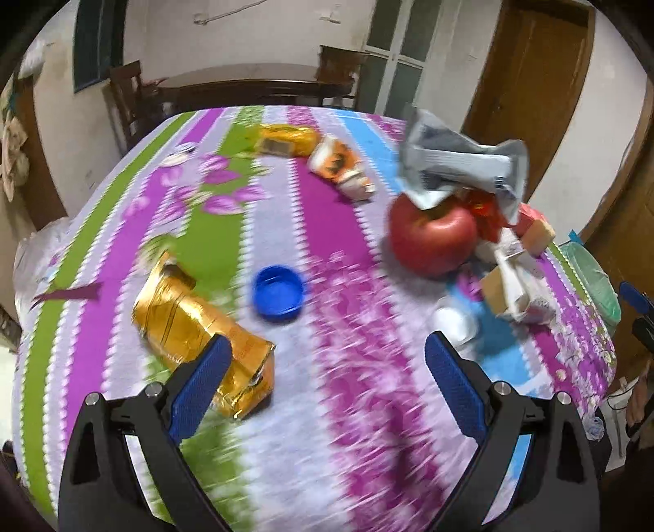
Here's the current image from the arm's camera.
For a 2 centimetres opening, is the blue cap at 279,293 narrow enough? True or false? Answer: false
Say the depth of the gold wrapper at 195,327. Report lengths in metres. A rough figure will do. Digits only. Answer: 0.11
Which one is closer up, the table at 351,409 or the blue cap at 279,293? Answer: table
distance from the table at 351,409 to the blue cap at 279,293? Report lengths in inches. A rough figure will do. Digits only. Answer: 3
